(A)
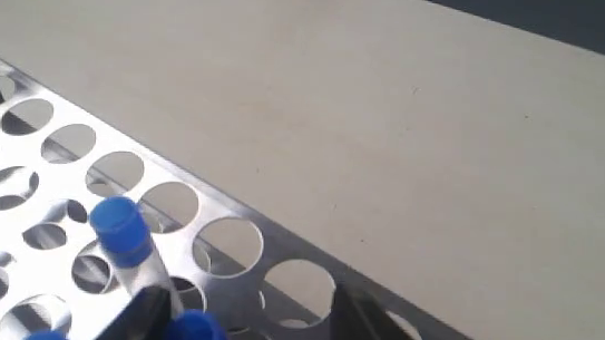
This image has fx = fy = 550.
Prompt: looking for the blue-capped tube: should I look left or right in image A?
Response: left

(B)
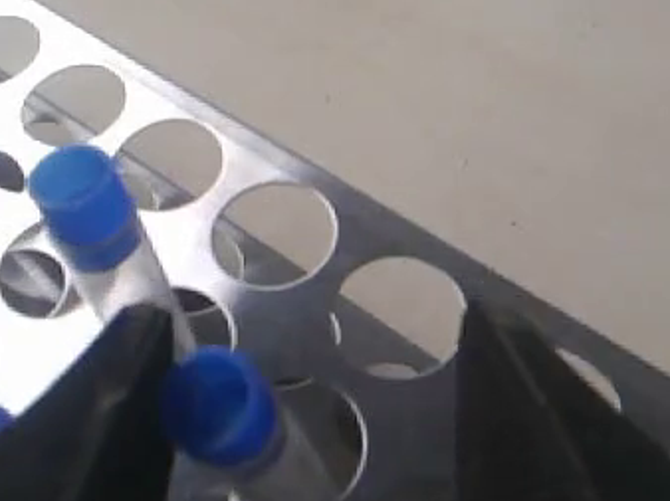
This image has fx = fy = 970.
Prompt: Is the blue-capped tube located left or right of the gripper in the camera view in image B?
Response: left

